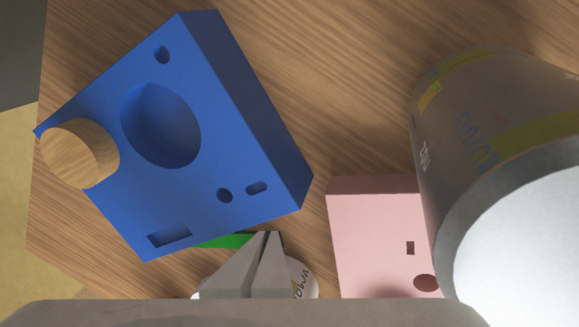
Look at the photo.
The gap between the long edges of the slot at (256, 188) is 0.7 cm.
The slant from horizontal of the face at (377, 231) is 0°.
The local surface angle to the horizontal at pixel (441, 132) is 90°.
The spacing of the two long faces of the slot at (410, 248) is 0.5 cm.
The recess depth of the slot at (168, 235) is 0.4 cm.
